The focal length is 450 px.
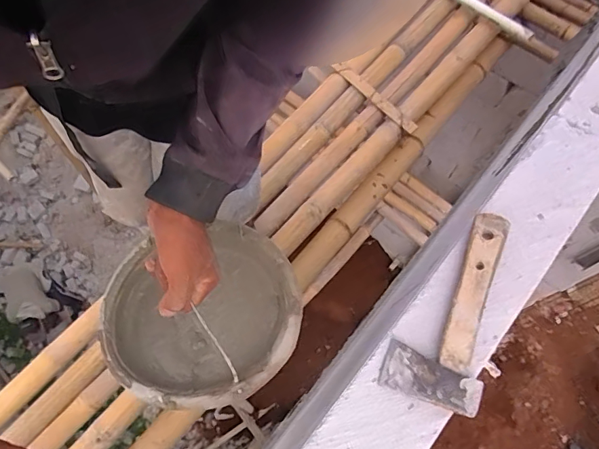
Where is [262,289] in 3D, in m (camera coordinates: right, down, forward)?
(-0.055, 0.093, 0.640)

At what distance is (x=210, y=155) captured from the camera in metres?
0.383

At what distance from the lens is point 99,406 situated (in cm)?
106.9

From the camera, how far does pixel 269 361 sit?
564mm

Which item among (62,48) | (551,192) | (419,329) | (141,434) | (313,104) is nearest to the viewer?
(62,48)

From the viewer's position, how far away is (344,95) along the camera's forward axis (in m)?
1.438

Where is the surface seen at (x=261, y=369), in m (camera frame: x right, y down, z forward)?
(-0.049, 0.183, 0.556)

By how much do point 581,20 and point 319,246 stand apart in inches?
47.36

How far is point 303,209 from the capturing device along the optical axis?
4.180 feet

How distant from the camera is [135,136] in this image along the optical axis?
0.648 metres

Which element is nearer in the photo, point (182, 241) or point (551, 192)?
point (182, 241)

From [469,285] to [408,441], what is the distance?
181 mm

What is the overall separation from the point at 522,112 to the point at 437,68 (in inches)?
44.72

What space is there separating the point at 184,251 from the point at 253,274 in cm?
26.7

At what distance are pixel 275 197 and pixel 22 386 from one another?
2.623 feet

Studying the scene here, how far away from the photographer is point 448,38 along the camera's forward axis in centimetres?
158.5

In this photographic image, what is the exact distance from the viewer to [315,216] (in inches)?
50.09

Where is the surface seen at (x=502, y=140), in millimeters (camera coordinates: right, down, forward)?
(1116, -469, 2599)

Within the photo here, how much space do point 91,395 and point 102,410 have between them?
4.7 cm

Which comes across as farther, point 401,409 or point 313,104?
point 313,104

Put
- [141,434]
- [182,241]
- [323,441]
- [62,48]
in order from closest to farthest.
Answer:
[62,48] < [182,241] < [323,441] < [141,434]

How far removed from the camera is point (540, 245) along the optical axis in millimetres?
569

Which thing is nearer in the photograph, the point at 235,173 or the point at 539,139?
the point at 235,173
